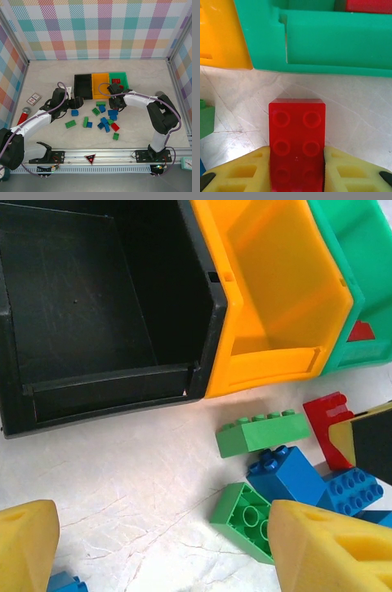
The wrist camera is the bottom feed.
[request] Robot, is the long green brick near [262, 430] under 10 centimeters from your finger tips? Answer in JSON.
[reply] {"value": false}
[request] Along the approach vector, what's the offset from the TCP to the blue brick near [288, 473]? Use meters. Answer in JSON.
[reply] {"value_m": 0.107}
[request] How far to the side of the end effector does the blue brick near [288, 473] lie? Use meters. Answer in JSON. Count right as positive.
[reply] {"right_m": 0.088}
